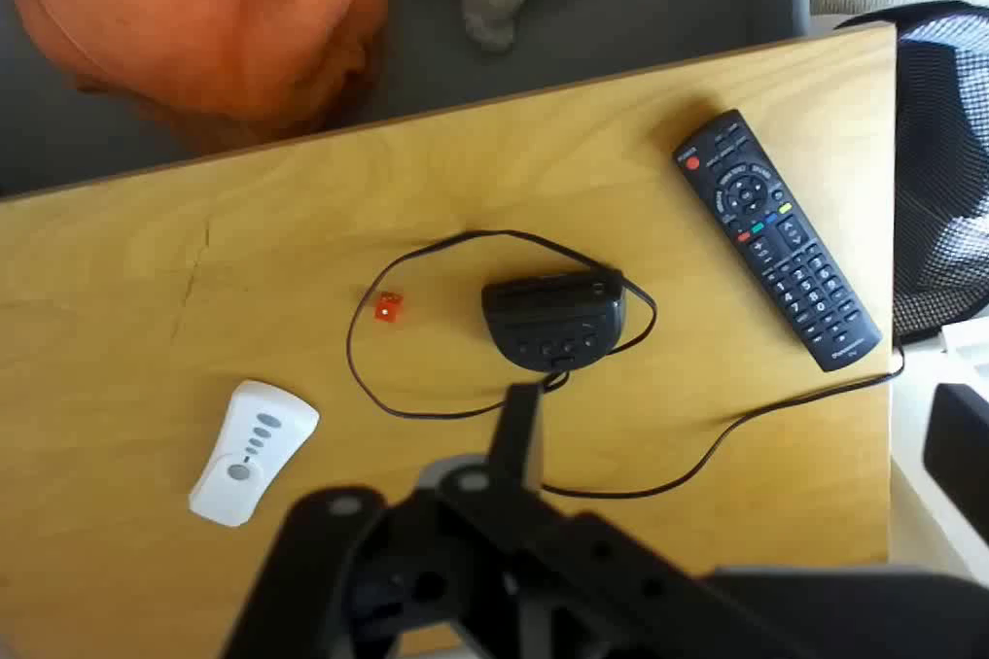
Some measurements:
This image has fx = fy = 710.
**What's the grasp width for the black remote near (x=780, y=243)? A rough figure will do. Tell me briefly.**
Roughly 5 cm.

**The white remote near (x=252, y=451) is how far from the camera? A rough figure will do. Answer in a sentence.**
That's 55 cm.

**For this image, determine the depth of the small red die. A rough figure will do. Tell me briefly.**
Approximately 52 cm.

